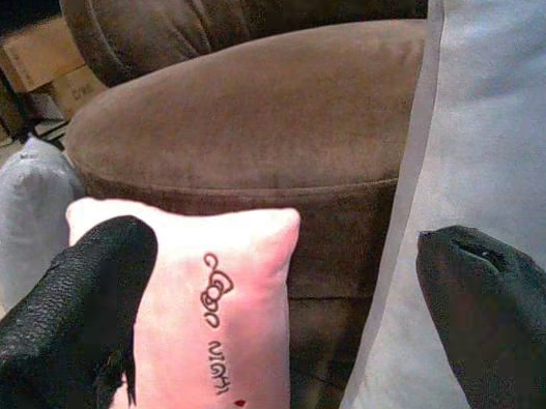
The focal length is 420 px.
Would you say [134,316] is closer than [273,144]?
Yes

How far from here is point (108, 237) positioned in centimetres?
8.1

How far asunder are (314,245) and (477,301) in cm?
34.4

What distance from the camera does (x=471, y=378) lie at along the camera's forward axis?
8.1 cm

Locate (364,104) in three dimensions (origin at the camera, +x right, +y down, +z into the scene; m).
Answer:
(0.086, -0.095, 0.405)

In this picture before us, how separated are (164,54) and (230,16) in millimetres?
154

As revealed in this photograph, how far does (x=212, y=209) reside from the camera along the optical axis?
1.397ft

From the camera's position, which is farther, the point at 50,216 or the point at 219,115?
the point at 50,216

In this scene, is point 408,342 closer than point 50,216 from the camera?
Yes

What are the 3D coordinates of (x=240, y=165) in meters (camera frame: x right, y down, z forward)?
(-0.031, -0.038, 0.409)

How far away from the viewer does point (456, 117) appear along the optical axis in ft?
0.77

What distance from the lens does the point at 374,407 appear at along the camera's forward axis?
35.0 centimetres

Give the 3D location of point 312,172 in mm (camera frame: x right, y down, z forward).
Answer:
(35, -29, 382)

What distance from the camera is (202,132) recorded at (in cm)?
44.6

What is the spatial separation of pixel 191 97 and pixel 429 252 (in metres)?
0.44

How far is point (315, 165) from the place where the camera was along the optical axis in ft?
1.25

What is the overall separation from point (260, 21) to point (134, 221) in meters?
0.82

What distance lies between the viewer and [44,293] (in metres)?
0.07

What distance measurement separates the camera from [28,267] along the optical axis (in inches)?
20.85

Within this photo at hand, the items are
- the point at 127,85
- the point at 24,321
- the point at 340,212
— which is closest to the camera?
the point at 24,321

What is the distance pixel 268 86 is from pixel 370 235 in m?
0.20

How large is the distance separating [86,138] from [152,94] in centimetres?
10.7

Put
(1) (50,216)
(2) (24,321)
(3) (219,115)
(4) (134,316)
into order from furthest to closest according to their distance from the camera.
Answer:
(1) (50,216), (3) (219,115), (4) (134,316), (2) (24,321)
